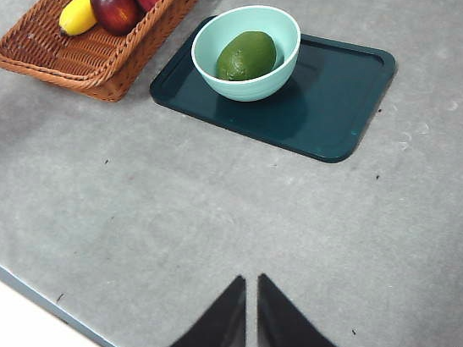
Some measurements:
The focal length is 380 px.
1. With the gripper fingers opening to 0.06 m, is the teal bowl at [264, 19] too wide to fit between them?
yes
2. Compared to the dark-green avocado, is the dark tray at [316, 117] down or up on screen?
down
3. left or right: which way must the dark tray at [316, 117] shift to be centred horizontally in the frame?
left
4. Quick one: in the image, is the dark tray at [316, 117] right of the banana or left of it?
right
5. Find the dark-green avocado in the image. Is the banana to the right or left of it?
left
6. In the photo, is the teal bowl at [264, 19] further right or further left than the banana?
right
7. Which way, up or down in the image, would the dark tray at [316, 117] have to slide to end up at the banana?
up
